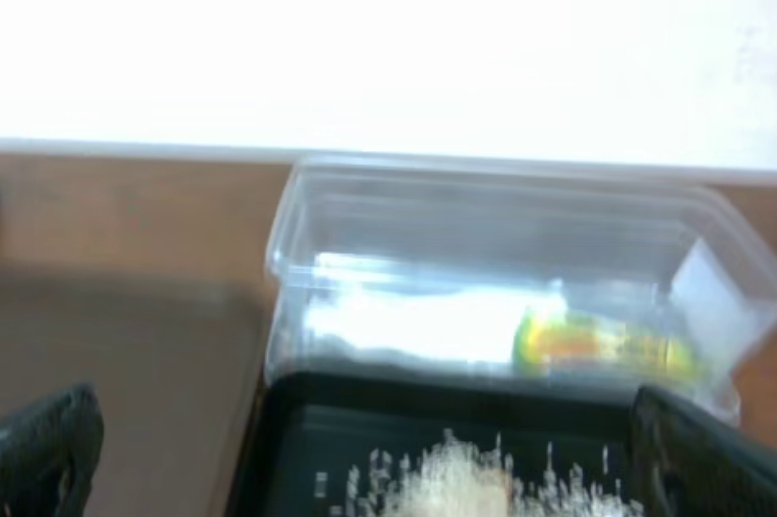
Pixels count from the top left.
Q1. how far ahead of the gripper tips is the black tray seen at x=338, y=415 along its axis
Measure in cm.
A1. Roughly 19.5 centimetres ahead of the tips.

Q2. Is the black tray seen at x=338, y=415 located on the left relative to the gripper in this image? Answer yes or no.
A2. yes

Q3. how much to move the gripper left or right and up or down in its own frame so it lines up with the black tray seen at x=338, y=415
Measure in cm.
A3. Move 1.4 centimetres left and 18.0 centimetres down.

